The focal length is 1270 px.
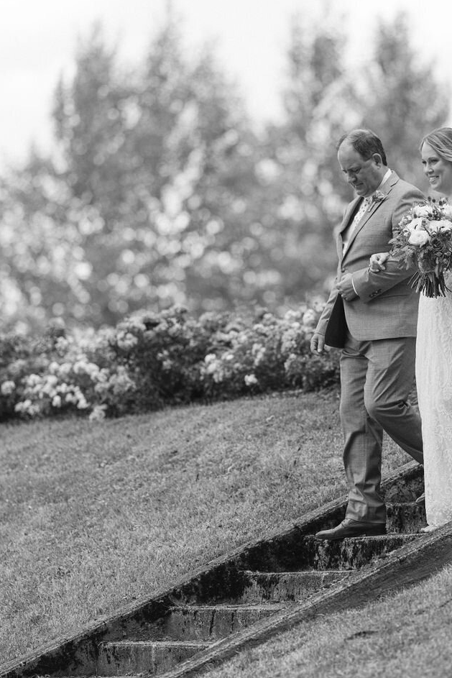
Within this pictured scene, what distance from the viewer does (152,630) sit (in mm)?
7656

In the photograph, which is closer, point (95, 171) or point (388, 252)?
point (388, 252)

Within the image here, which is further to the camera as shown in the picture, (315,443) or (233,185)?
(233,185)

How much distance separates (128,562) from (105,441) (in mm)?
3820

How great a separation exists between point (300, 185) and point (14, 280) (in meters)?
7.50

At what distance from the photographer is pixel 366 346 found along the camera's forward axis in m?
8.02

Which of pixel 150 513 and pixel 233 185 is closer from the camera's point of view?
pixel 150 513

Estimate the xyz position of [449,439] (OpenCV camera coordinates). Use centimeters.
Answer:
(131, 59, 745)

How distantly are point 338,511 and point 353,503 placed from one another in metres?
0.57

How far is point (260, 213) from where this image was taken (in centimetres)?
3069

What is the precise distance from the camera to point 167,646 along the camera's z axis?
7.18 meters

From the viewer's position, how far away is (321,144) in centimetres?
3016

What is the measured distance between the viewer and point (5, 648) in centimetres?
822

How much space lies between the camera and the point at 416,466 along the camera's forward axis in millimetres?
9035

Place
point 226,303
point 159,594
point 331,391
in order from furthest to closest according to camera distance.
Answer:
point 226,303 > point 331,391 > point 159,594

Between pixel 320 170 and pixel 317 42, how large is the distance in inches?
128

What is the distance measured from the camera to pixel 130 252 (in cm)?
3113

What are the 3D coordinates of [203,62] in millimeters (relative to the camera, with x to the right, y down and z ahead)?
(-617, -7319, 33290)

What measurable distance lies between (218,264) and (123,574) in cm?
2288

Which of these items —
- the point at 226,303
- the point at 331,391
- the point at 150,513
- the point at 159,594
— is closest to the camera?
the point at 159,594

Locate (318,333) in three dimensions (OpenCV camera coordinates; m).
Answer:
(0.59, -0.04, 8.12)

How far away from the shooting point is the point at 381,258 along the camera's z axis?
7.75m

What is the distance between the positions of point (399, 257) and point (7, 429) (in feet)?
26.9
